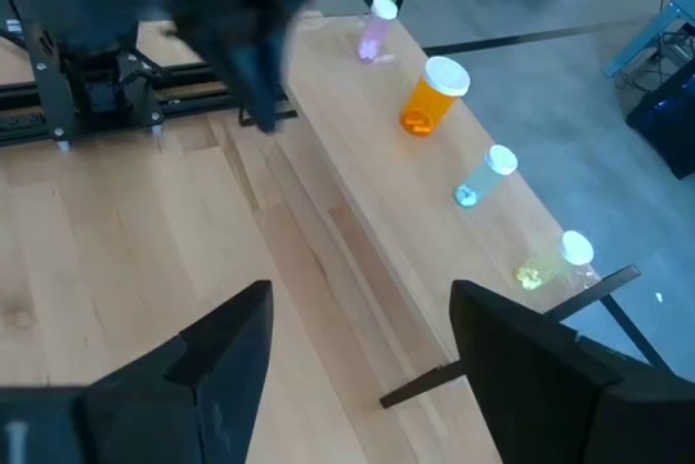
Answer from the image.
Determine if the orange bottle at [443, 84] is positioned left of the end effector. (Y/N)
N
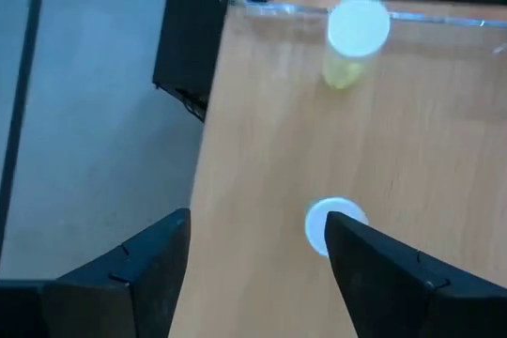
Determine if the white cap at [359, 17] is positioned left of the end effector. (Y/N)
N
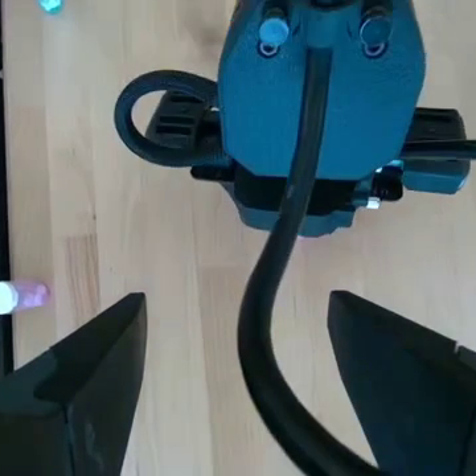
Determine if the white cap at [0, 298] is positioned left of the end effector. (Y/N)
Y
